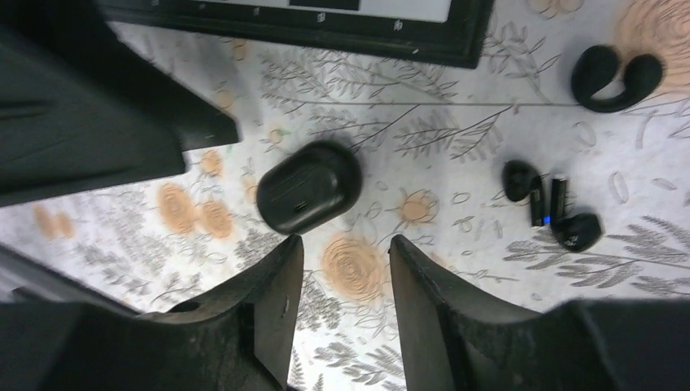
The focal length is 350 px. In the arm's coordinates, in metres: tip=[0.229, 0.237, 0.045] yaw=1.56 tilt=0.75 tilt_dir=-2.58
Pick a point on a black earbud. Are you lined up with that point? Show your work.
Black earbud: at (597, 65)
Spot straight below the gripper: (383, 215)
Error right in the picture: about 0.083 m
Error up in the picture: about 0.070 m
Picture right, in the arm's axes = (cos(yaw), sin(yaw)) = (cos(1.56), sin(1.56)) = (0.011, 1.000)
Picture up, in the arm's axes = (-sin(yaw), cos(yaw)) = (-1.000, 0.011)
Move = error right * picture right + error up * picture up = 0.083 * (0.011, 1.000) + 0.070 * (-1.000, 0.011) = (-0.069, 0.084) m
Goal = tip + move = (0.229, 0.237) + (-0.069, 0.084) = (0.160, 0.321) m
Distance to move = sqrt((-0.069)^2 + 0.084^2) = 0.109 m
Lined up (within 0.02 m)? 0.109 >= 0.02, so no
